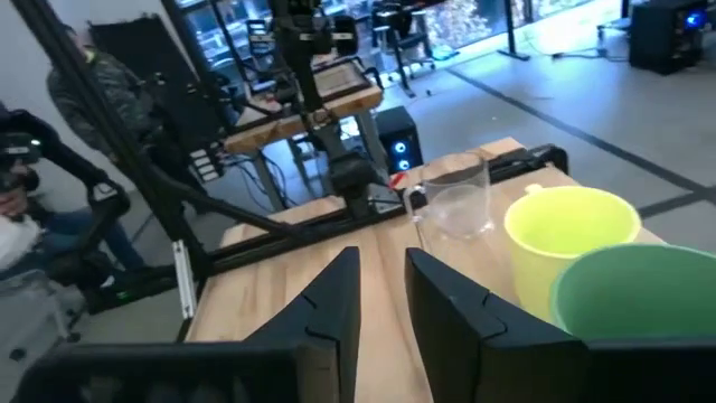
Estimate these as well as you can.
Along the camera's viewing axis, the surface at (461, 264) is 38.7 centimeters out.
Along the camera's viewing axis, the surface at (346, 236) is 75.9 centimeters out.
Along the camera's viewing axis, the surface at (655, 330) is 19.6 centimeters out.
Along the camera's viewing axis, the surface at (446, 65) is 493.1 centimeters out.
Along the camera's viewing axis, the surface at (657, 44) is 288.0 centimeters out.
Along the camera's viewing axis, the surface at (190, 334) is 64.3 centimeters out.
